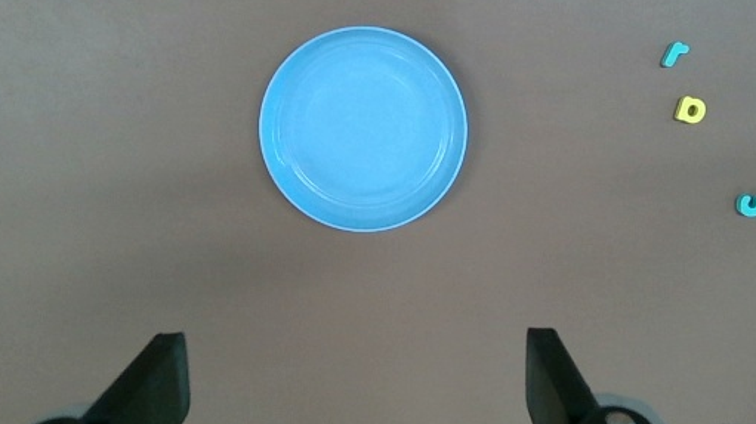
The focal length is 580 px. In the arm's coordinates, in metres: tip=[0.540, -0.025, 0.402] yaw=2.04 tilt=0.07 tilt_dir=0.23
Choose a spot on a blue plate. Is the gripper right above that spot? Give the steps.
Blue plate: at (364, 120)
Going straight down, the gripper lands at: (392, 127)
Error right in the picture ≈ -0.027 m
Error up in the picture ≈ 0.008 m
Picture right, in the arm's axes = (cos(yaw), sin(yaw)) = (cos(2.04), sin(2.04)) = (-0.452, 0.892)
Picture up, in the arm's axes = (-sin(yaw), cos(yaw)) = (-0.892, -0.452)
Move = error right × picture right + error up × picture up = -0.027 × (-0.452, 0.892) + 0.008 × (-0.892, -0.452) = (0.005, -0.028) m
Target = tip + move = (0.540, -0.025) + (0.005, -0.028) = (0.545, -0.053) m
Length of the move = √(0.005² + (-0.028)²) = 0.028 m
Lined up (within 0.02 m)? 0.028 ≥ 0.02, so no
